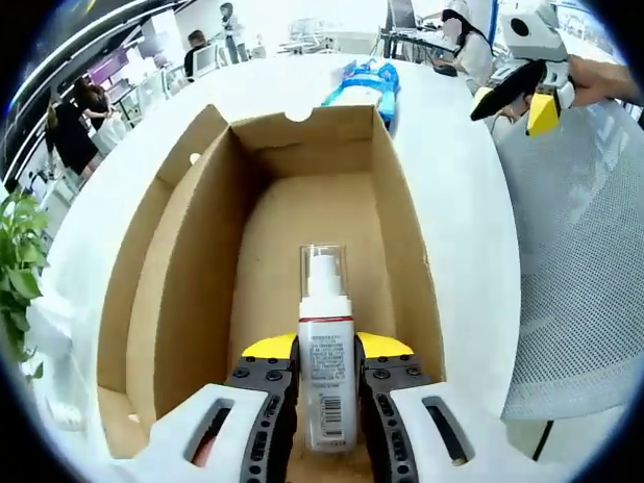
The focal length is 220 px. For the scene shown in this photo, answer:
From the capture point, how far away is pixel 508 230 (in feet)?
0.659

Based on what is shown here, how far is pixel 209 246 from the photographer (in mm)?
172

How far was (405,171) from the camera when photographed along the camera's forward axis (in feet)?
0.851

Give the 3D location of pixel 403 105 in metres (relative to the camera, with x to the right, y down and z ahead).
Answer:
(0.161, -0.270, 0.355)

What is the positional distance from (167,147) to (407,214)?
1.713 ft

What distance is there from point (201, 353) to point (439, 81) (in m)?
0.770

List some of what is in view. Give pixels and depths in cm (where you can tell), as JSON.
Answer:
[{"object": "open cardboard shoe box", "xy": [196, 272], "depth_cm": 15.0}, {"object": "grey mesh chair", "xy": [581, 261]}]

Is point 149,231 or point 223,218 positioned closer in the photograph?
point 223,218

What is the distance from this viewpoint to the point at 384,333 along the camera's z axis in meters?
0.167

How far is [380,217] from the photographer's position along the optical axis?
213 mm

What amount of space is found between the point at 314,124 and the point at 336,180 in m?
0.076

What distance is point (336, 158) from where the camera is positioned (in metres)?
0.238

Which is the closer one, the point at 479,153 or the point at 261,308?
the point at 261,308

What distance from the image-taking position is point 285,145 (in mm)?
220

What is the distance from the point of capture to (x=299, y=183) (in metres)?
0.258

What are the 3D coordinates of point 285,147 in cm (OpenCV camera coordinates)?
(-4.1, -10.3, 22.3)

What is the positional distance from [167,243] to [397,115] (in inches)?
15.59
